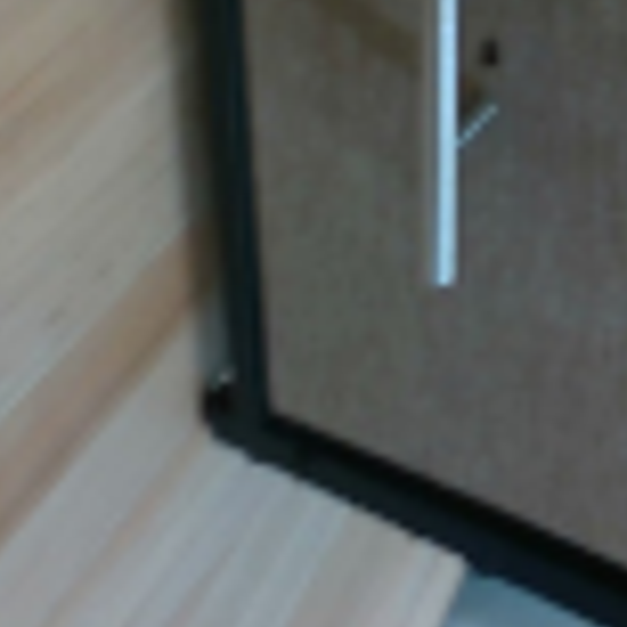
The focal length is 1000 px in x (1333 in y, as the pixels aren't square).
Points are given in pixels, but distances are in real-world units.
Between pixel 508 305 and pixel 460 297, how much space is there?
0.063ft

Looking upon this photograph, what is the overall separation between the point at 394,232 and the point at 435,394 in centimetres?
5.4

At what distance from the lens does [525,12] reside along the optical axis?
0.316m

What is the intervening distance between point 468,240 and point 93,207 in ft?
0.495

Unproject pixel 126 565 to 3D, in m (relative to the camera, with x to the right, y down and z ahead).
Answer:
(-0.084, 0.085, 0.457)

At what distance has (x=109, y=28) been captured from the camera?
396mm

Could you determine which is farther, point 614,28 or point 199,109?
point 199,109

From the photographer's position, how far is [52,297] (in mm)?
392

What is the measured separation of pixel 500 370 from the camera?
1.231ft

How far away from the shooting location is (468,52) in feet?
1.090

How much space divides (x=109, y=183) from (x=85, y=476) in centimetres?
9.3

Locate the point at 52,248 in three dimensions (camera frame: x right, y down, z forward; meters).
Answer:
(-0.100, -0.019, 0.388)

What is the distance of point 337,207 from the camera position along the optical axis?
0.388 metres

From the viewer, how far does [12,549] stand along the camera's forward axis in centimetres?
39.5

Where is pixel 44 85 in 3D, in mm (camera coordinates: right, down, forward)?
(-99, -63, 372)

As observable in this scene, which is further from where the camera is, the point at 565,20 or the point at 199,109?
the point at 199,109

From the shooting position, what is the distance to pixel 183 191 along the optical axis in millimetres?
452

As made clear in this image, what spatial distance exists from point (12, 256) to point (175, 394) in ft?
0.387

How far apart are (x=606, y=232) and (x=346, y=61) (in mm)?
101

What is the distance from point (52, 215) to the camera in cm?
38.5
